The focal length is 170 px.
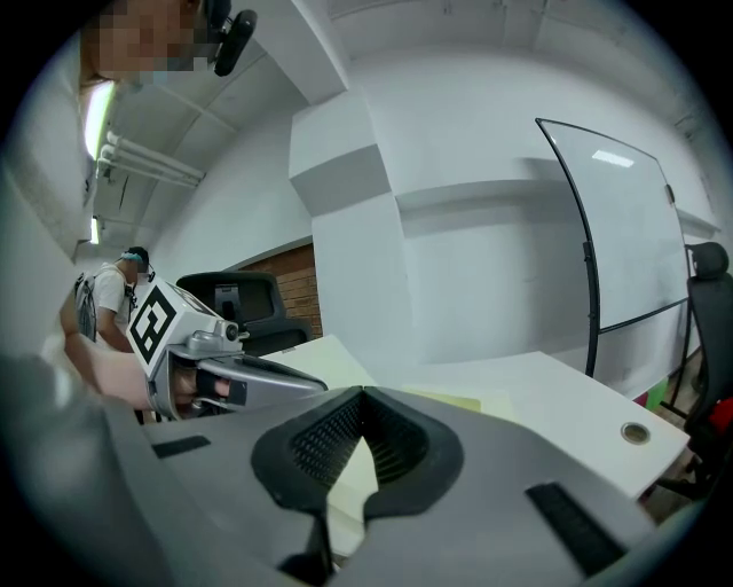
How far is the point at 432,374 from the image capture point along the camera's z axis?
0.542 m

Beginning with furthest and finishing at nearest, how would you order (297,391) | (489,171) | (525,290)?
(525,290) → (489,171) → (297,391)

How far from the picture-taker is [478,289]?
71.9cm

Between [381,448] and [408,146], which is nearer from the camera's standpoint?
[381,448]

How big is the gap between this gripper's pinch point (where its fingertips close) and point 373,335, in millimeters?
598

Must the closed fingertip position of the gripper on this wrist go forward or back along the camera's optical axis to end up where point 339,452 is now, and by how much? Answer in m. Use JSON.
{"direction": "back", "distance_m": 0.030}

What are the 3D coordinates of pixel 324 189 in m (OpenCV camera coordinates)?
(-0.180, -0.472, 0.669)

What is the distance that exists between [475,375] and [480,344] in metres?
0.318

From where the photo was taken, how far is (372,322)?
0.695 metres

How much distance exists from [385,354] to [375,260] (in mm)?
383

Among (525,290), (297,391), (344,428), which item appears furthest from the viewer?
(525,290)

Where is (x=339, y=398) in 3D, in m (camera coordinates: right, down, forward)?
(-0.015, 0.058, 0.092)

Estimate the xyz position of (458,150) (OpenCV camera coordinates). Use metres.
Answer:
(0.418, -0.667, 0.585)

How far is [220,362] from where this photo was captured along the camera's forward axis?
113 mm

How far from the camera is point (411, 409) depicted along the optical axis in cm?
7.4

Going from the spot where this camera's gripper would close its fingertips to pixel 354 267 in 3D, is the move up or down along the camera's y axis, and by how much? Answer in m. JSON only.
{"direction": "up", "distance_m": 0.181}

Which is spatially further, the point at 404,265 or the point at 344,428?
the point at 404,265

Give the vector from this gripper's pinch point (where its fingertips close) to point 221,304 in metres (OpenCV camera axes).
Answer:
(-0.337, -0.039, 0.236)

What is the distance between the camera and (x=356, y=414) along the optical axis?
0.312ft

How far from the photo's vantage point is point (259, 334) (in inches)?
17.29

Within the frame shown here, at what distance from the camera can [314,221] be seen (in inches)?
30.35

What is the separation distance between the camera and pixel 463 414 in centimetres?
6.5

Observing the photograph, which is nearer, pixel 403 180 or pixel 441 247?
pixel 403 180

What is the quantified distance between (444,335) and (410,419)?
0.794 meters

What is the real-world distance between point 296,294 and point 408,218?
2.526 feet

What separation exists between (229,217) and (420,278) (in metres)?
1.467

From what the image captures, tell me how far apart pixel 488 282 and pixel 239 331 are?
3.156 ft
